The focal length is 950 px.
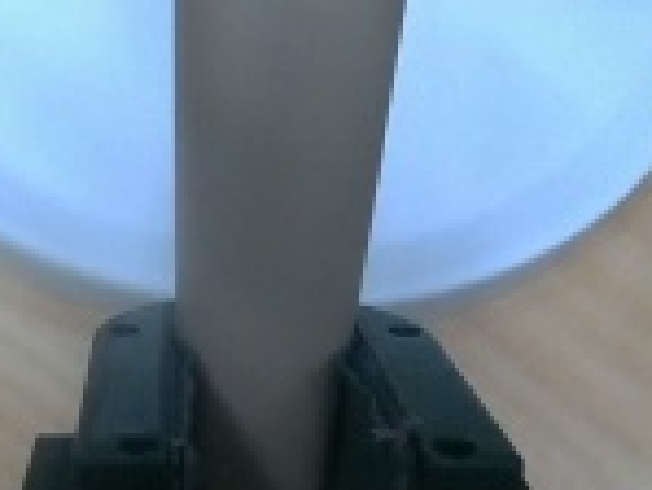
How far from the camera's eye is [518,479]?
7.6 centimetres

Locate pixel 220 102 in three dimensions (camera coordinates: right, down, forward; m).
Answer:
(-0.008, -0.011, 0.075)

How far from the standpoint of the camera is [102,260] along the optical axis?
0.552 ft

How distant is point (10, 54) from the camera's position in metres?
0.184

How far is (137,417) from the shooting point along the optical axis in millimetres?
78

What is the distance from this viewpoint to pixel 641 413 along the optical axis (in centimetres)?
19.1

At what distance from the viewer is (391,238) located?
7.22 inches

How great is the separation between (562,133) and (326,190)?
13.2 centimetres

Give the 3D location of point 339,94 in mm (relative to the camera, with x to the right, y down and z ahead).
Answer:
(1, -11, 75)

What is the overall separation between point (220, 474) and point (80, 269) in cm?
8.4

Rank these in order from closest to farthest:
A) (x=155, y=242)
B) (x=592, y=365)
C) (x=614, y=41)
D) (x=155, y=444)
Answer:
(x=155, y=444) → (x=155, y=242) → (x=592, y=365) → (x=614, y=41)

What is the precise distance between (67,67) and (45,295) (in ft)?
0.149

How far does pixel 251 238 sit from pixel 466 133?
123 millimetres

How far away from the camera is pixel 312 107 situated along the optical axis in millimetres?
75

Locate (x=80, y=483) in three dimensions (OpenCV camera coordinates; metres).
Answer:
(-0.019, 0.019, 0.072)

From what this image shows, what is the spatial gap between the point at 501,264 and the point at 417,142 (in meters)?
0.029

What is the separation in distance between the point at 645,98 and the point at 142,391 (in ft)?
0.515

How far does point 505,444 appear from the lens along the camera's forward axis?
7.9 cm

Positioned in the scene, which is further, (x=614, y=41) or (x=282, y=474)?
(x=614, y=41)

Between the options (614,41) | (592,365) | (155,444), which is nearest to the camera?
(155,444)

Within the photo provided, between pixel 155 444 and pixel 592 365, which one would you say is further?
pixel 592 365

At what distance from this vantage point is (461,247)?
18.5 cm
